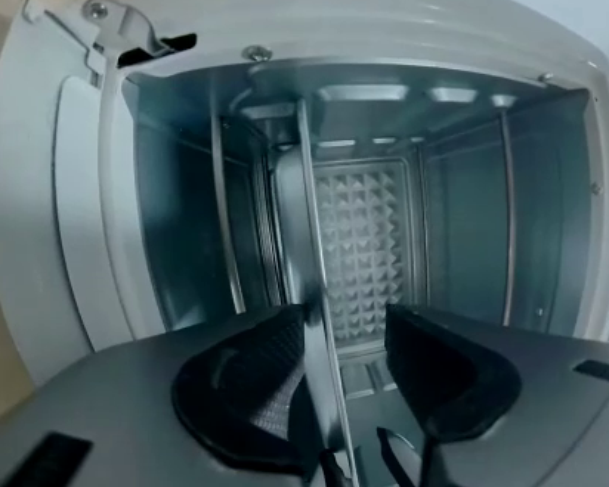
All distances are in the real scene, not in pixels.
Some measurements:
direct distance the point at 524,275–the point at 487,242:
0.054 m
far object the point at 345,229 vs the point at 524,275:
the point at 345,229
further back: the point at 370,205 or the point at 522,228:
the point at 370,205
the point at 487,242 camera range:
0.168 m
